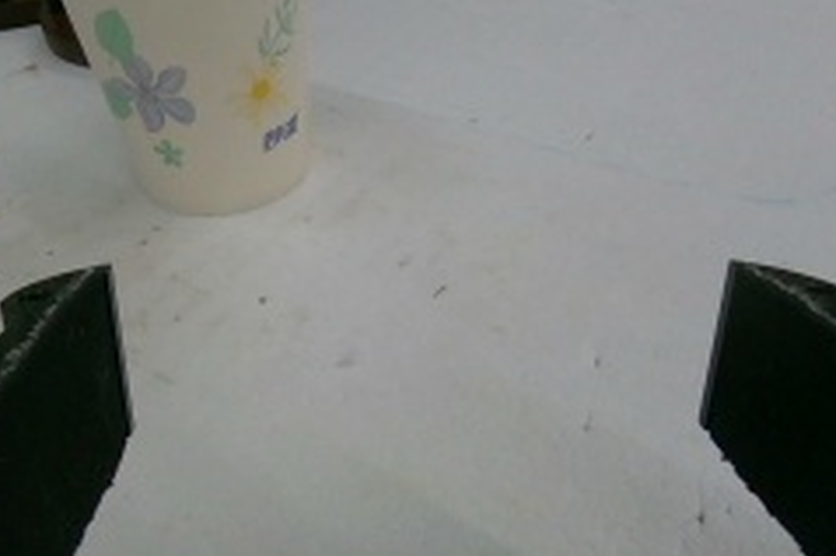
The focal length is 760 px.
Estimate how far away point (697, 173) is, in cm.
22.0
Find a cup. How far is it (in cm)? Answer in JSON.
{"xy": [183, 1], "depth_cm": 17.6}
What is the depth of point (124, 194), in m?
0.235
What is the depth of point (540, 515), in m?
0.143
